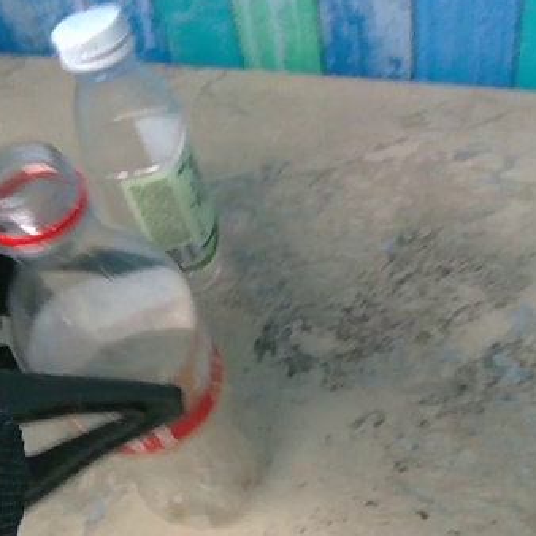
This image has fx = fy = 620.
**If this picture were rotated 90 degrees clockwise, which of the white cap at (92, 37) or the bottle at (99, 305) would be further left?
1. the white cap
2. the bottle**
2

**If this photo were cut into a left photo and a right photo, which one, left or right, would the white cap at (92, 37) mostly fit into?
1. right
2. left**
2

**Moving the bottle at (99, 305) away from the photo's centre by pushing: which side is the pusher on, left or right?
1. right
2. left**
1

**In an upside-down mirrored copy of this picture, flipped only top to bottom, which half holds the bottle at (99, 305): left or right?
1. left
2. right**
1

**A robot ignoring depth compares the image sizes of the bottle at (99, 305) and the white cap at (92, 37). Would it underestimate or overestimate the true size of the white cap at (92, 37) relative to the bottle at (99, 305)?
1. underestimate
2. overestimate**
1

